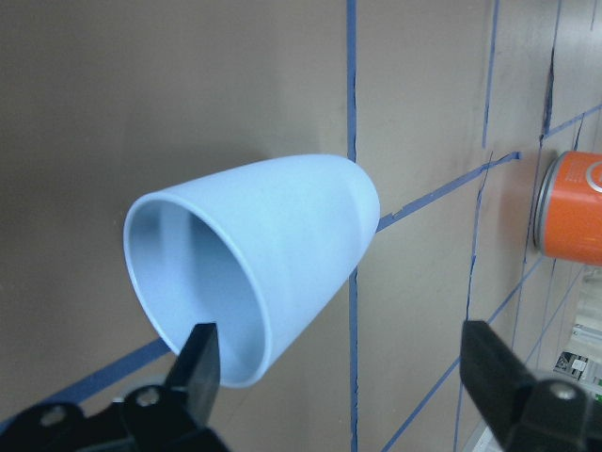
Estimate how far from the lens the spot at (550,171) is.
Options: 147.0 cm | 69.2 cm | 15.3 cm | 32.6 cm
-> 69.2 cm
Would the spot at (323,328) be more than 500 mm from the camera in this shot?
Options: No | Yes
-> No
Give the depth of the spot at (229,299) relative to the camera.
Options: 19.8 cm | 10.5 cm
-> 19.8 cm
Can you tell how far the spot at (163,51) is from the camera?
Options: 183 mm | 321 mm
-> 183 mm
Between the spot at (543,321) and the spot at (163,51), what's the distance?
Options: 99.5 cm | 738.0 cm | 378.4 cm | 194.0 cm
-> 99.5 cm
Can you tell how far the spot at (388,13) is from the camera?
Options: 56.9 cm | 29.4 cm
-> 29.4 cm
